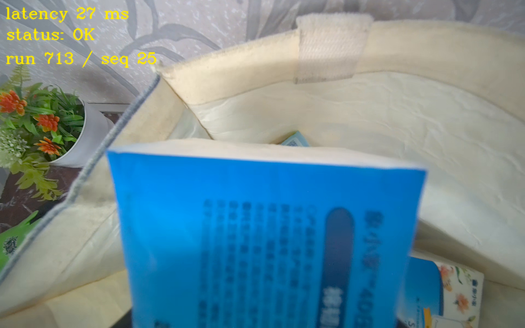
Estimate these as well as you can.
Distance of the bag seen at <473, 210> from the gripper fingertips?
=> 185 mm
